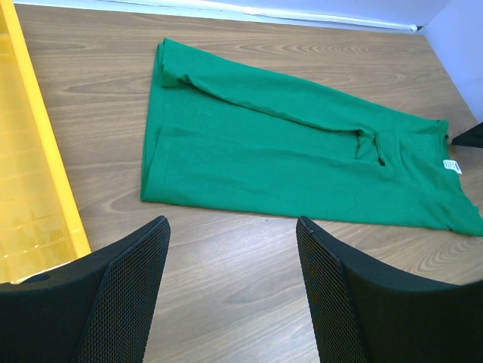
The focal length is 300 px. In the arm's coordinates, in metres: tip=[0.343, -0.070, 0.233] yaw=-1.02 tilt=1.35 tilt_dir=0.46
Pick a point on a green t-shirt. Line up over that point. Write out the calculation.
Green t-shirt: pixel (244, 138)
Where the gripper would land: (172, 279)
Gap right in the picture ≈ 0.086 m
Gap up in the picture ≈ 0.207 m
Picture right, in the arm's axes = (cos(yaw), sin(yaw)) = (cos(-1.02), sin(-1.02)) = (0.523, -0.852)
Picture up, in the arm's axes = (-sin(yaw), cos(yaw)) = (0.852, 0.523)
Move = gap right × picture right + gap up × picture up = 0.086 × (0.523, -0.852) + 0.207 × (0.852, 0.523) = (0.221, 0.035) m
Target = tip + move = (0.343, -0.070) + (0.221, 0.035) = (0.564, -0.035) m
Length of the move = √(0.221² + 0.035²) = 0.224 m
Lined up to begin with (within 0.02 m)? 0.224 ≥ 0.02, so no
